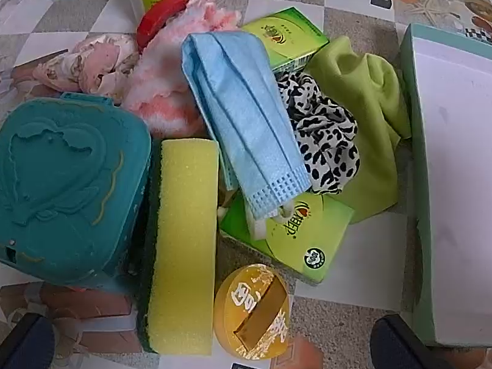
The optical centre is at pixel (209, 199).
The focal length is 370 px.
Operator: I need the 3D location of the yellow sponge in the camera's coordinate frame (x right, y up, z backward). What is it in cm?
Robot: (-1.3, -4.2, -13.9)
